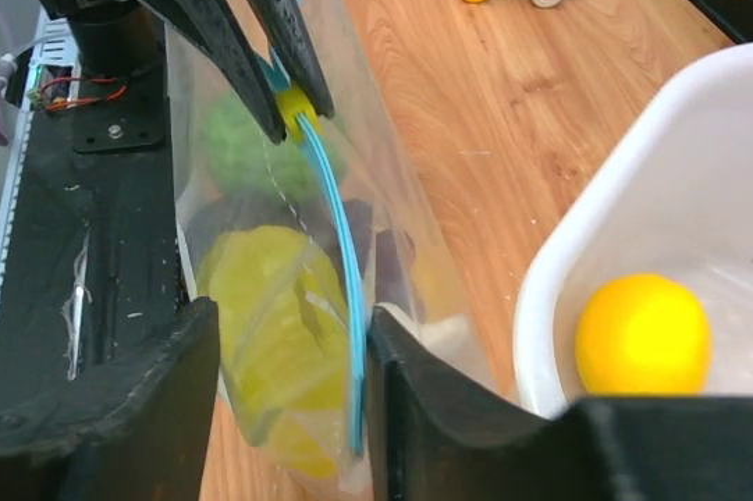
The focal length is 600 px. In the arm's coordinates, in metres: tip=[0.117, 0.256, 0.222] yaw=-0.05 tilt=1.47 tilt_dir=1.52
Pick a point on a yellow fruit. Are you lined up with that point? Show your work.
Yellow fruit: pixel (645, 333)
Where the gripper would land if it went straight down: (302, 494)
Gap right in the picture: about 0.176 m
Gap up in the picture: about 0.065 m
Picture right, in the arm's axes = (cos(yaw), sin(yaw)) = (cos(-0.05), sin(-0.05)) = (0.999, -0.050)
Picture up, in the arm's axes = (-sin(yaw), cos(yaw)) = (0.050, 0.999)
Move = gap right * picture right + gap up * picture up = 0.176 * (0.999, -0.050) + 0.065 * (0.050, 0.999) = (0.179, 0.056) m
Goal = tip + move = (0.117, 0.256) + (0.179, 0.056) = (0.296, 0.312) m
Distance to move = sqrt(0.179^2 + 0.056^2) = 0.188 m
Lined up (within 0.02 m)? 0.188 >= 0.02, so no
